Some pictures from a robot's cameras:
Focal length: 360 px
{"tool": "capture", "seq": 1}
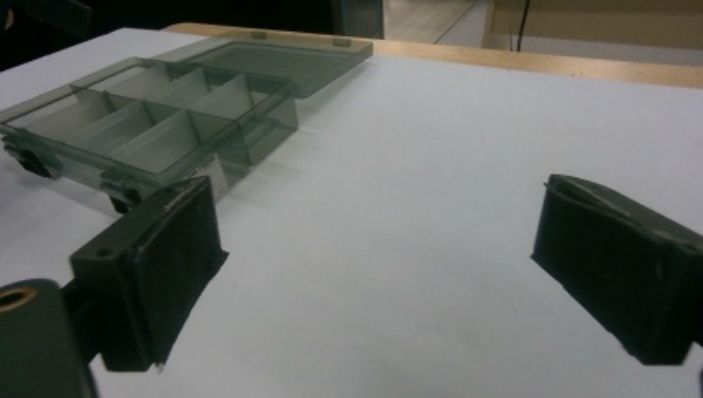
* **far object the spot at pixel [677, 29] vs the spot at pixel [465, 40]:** The spot at pixel [465, 40].
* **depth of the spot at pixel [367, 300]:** 17.4 cm.
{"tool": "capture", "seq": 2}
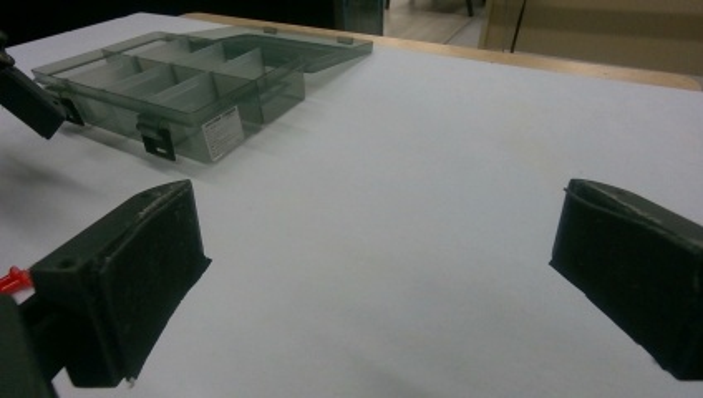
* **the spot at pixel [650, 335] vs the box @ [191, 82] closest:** The spot at pixel [650, 335].
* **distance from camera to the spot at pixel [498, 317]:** 16.0 cm.
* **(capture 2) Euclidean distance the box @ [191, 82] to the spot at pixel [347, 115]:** 12.7 cm.
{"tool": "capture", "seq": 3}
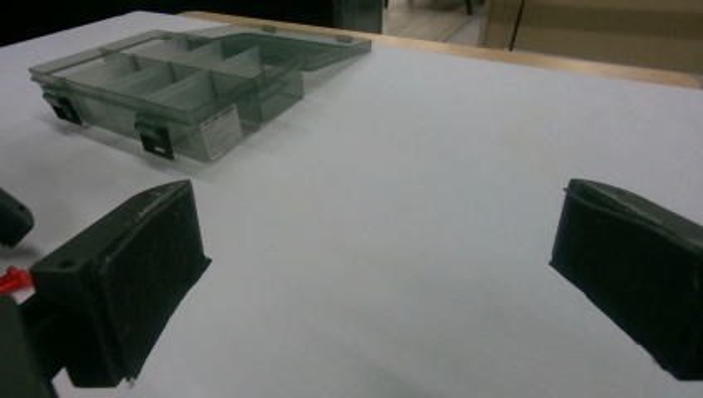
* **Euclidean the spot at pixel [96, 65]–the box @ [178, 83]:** 11.2 cm.
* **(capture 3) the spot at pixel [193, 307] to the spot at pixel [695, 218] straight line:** 27.0 cm.
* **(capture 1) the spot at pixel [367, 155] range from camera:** 26.5 cm.
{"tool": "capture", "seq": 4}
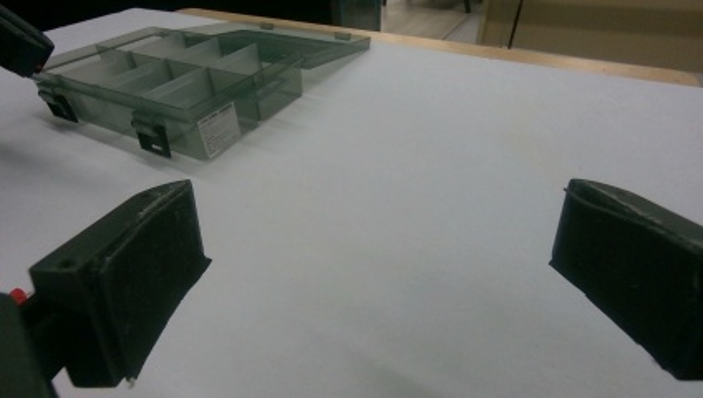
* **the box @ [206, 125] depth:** 24.2 cm.
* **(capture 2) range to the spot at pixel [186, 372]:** 14.7 cm.
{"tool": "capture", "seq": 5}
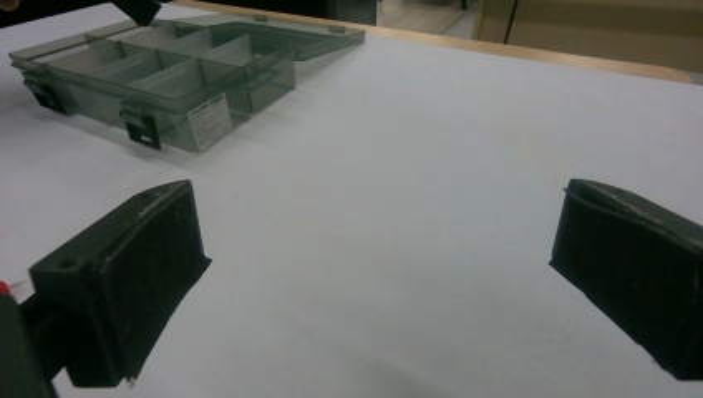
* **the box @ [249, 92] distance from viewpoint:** 27.6 cm.
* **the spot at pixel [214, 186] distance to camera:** 22.7 cm.
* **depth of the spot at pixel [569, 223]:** 8.2 cm.
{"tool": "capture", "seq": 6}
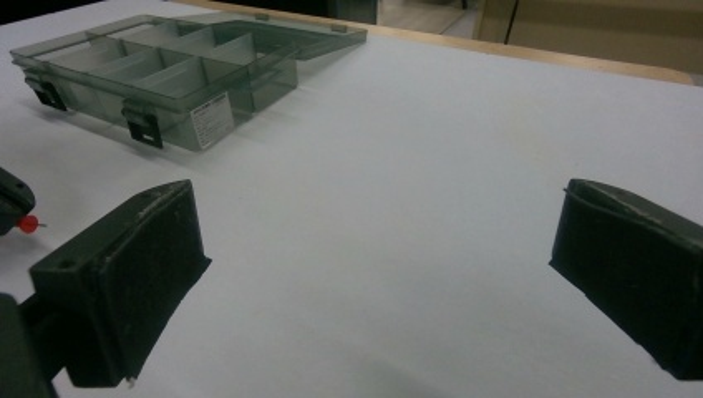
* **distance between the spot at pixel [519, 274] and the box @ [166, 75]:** 26.4 cm.
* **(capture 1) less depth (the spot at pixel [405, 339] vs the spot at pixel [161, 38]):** The spot at pixel [405, 339].
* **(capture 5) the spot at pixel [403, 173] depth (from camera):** 23.4 cm.
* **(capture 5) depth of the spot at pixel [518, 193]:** 21.5 cm.
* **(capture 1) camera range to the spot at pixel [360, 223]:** 21.4 cm.
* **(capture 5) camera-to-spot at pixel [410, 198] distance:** 21.5 cm.
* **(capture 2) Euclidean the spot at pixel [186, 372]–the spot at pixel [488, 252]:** 15.2 cm.
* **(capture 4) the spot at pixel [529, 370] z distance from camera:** 14.0 cm.
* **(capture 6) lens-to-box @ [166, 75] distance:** 26.1 cm.
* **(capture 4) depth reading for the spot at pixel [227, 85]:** 28.3 cm.
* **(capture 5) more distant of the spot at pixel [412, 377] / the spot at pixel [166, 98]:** The spot at pixel [166, 98].
